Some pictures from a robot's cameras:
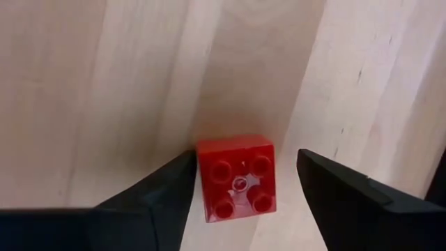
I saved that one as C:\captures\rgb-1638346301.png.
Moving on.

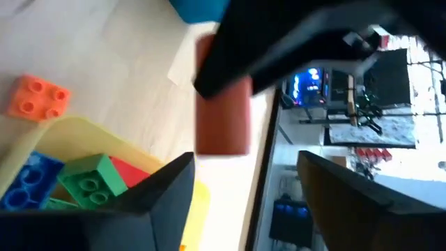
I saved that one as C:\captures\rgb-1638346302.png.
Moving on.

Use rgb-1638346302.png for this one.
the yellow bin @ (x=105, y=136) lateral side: Left
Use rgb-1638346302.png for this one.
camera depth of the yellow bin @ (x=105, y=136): 192 mm
